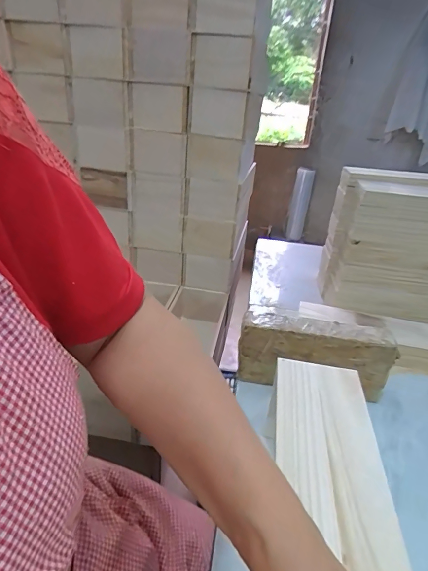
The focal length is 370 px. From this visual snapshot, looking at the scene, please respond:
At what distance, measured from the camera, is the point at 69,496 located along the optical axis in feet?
0.643

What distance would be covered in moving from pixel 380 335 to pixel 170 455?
361 mm

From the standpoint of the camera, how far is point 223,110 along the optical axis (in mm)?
753

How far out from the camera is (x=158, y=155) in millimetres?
816

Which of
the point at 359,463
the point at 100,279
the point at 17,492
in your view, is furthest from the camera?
the point at 359,463

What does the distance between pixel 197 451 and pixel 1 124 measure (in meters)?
0.214

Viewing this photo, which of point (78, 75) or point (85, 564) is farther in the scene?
point (78, 75)

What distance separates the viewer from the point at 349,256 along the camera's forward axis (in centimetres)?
68.8

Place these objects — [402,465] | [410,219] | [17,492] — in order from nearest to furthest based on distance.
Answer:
[17,492]
[402,465]
[410,219]

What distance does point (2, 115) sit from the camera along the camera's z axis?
189 mm

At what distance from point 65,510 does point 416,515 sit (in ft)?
1.238

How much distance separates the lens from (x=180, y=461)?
241mm

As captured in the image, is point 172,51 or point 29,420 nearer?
point 29,420

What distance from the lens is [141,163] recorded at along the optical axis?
0.837 m

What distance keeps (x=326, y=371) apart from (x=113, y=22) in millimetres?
734

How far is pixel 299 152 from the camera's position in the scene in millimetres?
2482

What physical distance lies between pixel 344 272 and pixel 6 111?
24.83 inches

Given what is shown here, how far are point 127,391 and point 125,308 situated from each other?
0.199 ft

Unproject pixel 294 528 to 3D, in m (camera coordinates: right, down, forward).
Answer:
(0.041, 0.126, 0.190)

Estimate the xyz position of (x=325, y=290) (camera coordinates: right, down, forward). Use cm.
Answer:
(24.7, 1.1, 81.2)

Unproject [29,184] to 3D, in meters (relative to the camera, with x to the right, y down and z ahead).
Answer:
(-0.103, -0.057, 0.206)

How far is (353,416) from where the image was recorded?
345 mm

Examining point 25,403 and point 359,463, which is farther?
point 359,463
